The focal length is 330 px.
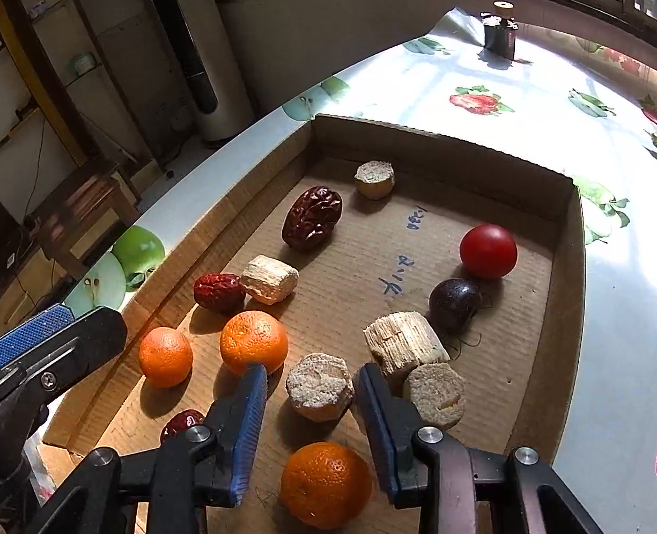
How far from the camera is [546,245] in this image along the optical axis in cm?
17.6

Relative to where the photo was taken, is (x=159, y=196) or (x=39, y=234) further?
(x=159, y=196)

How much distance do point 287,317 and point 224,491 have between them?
11.7cm

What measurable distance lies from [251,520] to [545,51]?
703 mm

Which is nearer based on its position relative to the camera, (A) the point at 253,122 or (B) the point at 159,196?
(B) the point at 159,196

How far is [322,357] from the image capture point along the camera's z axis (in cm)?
13.5

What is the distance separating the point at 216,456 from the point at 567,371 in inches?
5.16

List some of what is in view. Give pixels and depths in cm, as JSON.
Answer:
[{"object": "shallow cardboard tray", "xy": [567, 290], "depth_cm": 13.4}, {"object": "small dark jar", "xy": [500, 36], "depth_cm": 37.9}, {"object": "round pale chunk", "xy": [319, 392], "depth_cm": 12.5}, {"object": "red tomato", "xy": [487, 249], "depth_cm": 15.3}, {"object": "dark plum", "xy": [454, 301], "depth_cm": 14.4}]

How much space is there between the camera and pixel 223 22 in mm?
1399

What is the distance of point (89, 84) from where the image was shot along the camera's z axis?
1.16 meters

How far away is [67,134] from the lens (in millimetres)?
1225

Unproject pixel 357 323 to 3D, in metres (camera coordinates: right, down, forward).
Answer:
(0.015, 0.028, 0.164)

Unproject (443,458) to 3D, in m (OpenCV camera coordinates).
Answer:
(0.028, 0.045, 0.065)

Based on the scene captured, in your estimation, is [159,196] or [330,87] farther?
[159,196]

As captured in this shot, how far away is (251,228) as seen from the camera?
0.22 m

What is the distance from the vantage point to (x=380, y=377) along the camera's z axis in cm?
10.3

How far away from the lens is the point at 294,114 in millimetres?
282
